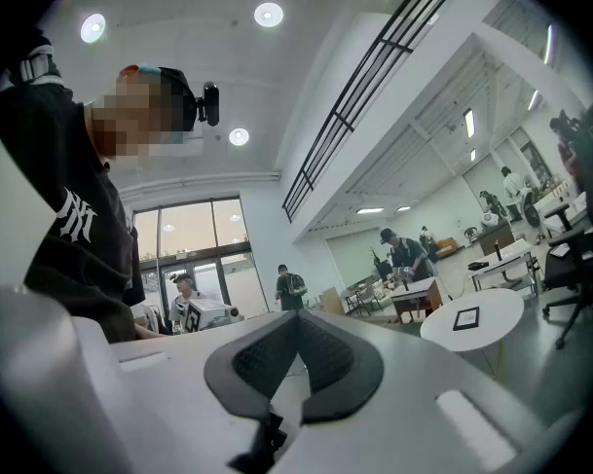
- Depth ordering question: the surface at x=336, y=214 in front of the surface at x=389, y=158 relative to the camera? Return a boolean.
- False
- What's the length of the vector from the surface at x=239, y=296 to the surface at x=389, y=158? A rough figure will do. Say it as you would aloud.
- Four hundred seventy centimetres.
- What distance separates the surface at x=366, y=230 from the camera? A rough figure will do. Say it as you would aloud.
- Six hundred three centimetres.
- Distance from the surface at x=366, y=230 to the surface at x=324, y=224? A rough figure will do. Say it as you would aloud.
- Two hundred forty-nine centimetres.
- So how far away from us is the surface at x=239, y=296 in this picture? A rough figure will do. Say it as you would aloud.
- Three hundred fifty-eight centimetres.
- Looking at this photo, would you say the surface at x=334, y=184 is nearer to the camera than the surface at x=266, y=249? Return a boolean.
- True
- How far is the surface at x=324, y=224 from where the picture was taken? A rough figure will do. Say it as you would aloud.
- Four hundred seventy-three centimetres.
